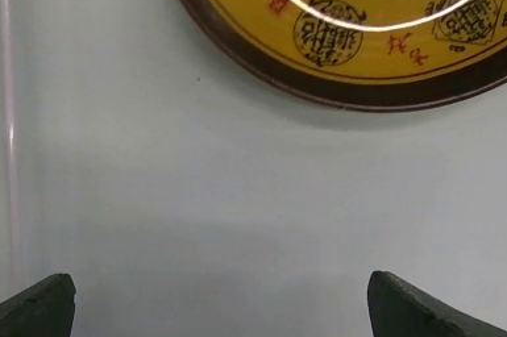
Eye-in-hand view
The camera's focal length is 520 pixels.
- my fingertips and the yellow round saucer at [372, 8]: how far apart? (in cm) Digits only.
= 11
